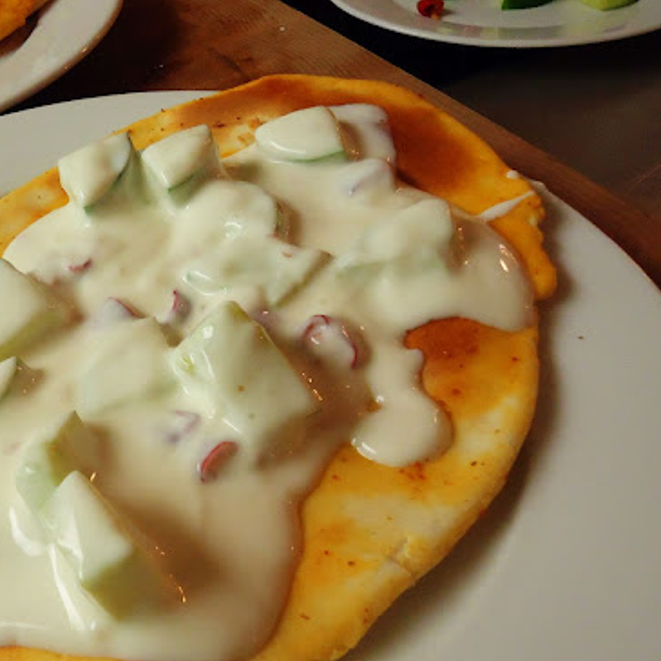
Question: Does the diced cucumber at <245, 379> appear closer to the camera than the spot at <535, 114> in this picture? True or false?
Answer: true

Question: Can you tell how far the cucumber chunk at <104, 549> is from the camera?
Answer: 242 millimeters

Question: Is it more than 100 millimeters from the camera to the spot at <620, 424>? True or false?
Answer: true

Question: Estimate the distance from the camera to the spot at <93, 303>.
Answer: 308 millimeters

